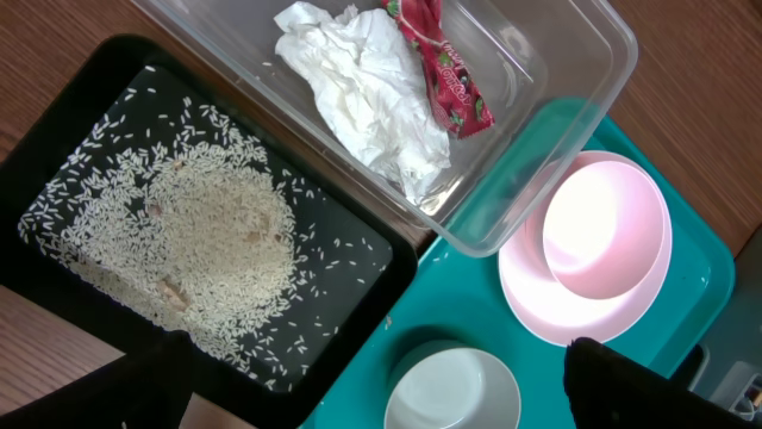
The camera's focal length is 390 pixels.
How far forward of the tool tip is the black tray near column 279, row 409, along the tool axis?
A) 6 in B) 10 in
A)
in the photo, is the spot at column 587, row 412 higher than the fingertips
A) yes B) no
B)
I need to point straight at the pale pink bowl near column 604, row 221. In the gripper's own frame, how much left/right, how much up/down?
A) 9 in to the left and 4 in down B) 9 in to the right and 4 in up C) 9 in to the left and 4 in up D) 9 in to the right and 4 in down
D)
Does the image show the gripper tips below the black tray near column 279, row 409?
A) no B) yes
A)
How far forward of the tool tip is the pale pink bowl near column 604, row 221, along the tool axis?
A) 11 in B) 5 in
A)
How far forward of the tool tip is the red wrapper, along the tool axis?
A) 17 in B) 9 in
B)
